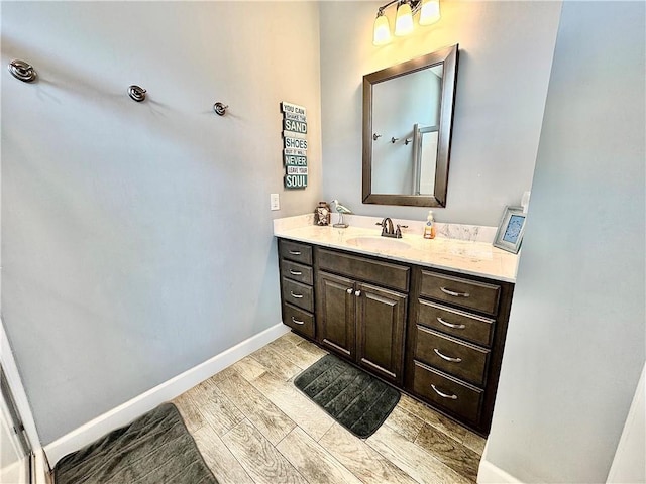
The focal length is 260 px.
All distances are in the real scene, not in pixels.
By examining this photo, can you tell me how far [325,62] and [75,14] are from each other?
157cm

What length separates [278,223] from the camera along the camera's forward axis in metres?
2.04

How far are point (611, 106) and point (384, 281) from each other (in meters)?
1.07

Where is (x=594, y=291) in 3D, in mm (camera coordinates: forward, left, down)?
(796, -820, 151)

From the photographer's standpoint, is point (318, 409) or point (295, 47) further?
point (295, 47)

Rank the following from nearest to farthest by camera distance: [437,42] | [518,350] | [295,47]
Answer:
[518,350] → [437,42] → [295,47]

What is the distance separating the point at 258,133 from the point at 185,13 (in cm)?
69

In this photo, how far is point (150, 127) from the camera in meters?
1.35

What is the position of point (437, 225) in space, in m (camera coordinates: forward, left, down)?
(1.78, -0.78, -0.11)

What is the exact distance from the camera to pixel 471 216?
1653mm

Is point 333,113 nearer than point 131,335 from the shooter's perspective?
No

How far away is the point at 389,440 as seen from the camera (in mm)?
1334

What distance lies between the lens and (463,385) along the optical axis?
1286 millimetres

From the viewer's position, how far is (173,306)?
1.56 m

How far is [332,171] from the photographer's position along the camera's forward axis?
90.2 inches

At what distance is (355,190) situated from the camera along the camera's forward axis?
7.14ft

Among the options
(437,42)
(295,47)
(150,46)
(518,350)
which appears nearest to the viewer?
(518,350)

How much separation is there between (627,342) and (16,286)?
218cm

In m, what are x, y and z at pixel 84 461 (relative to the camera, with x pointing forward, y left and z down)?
(1.25, 1.13, 1.04)

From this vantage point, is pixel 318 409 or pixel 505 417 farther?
pixel 318 409

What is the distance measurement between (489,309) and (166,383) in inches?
71.5

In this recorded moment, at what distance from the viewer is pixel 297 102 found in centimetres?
204

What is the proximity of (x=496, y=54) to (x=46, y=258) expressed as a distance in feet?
7.95
